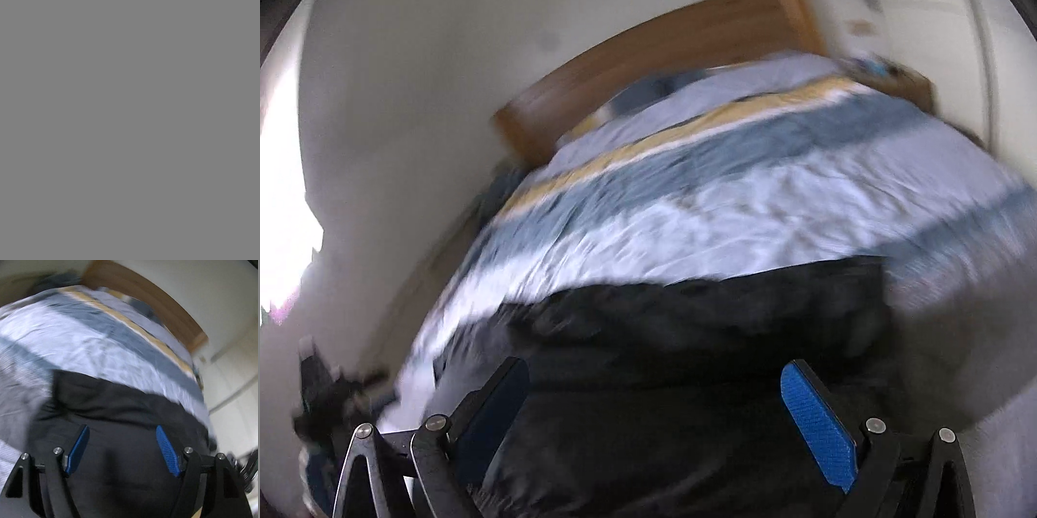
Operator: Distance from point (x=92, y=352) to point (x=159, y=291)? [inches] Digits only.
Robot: 50.7
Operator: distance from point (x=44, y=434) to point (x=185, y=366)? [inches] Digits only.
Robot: 52.3
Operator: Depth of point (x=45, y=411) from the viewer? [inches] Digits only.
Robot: 8.5
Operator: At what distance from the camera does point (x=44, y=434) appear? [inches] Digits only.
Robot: 7.4
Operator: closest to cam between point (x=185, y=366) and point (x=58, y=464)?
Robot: point (x=58, y=464)
